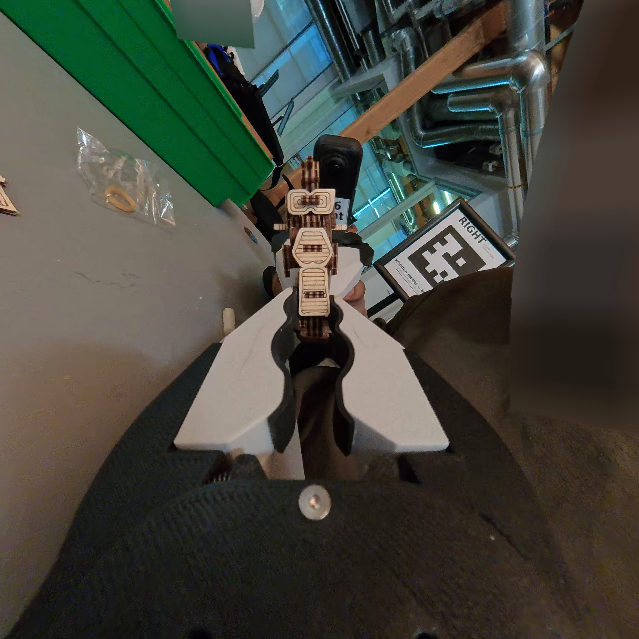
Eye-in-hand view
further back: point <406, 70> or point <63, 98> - point <406, 70>
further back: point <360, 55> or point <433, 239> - point <360, 55>
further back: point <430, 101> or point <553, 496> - point <430, 101>
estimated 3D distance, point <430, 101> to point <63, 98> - 4151 mm
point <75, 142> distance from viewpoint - 195 mm
